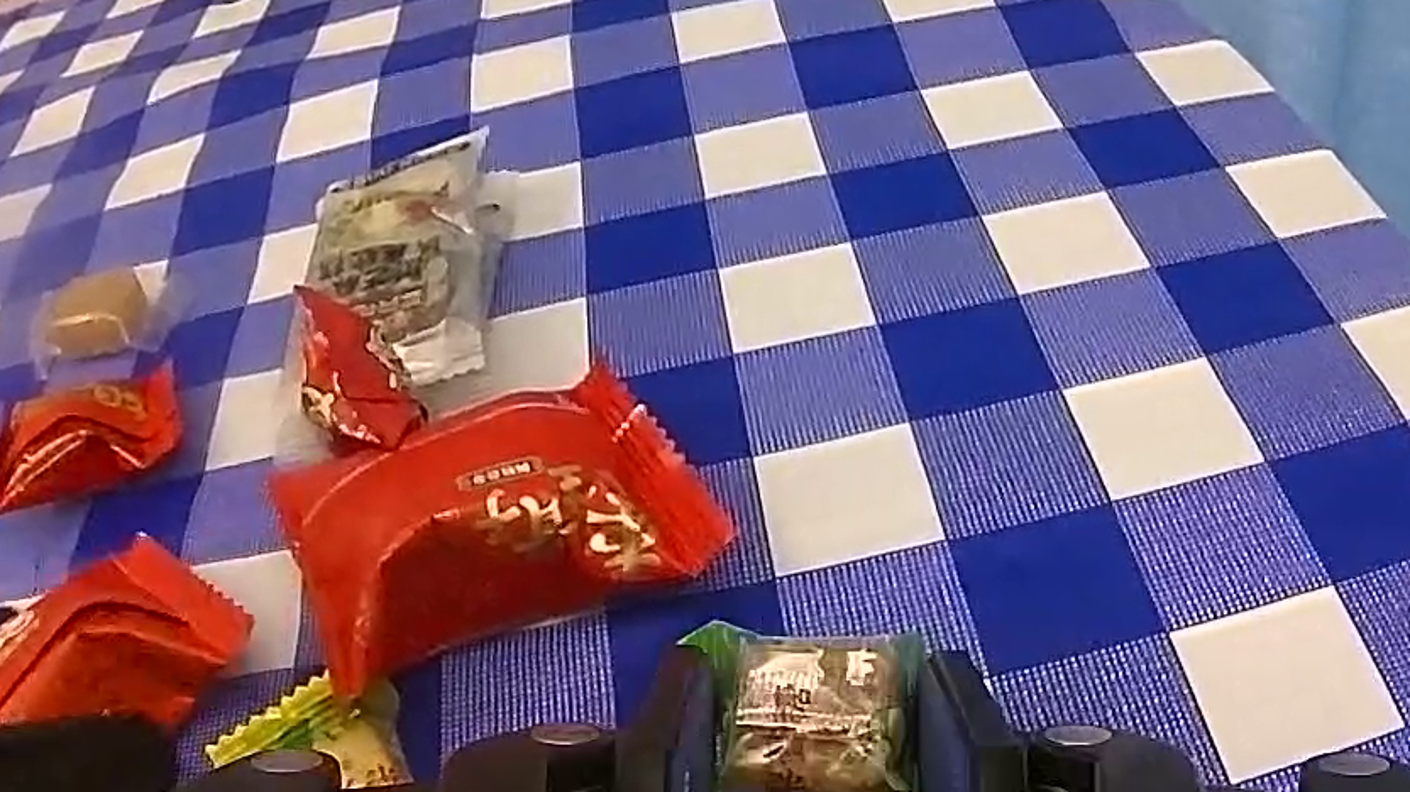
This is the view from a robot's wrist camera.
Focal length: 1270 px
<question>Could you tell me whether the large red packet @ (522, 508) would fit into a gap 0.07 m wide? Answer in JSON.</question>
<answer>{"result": true}</answer>
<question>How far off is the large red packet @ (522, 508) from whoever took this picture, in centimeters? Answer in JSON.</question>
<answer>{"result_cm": 18.6}</answer>
